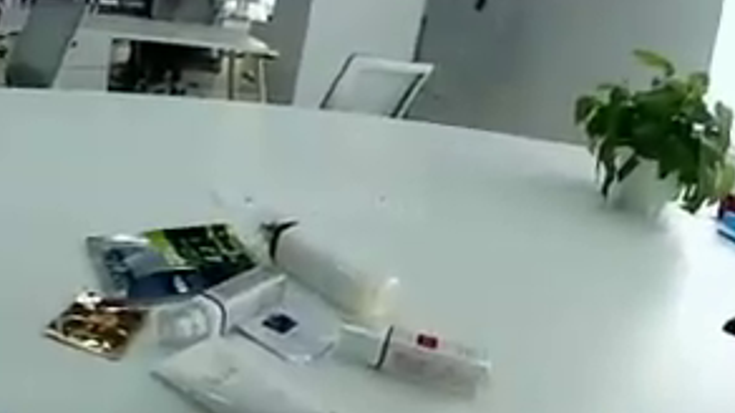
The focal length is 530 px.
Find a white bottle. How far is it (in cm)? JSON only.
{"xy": [406, 353], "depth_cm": 38.1}
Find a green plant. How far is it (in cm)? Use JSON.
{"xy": [665, 124], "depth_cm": 87.2}
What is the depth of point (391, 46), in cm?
311.6
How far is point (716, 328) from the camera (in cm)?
54.4
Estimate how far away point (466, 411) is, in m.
0.358
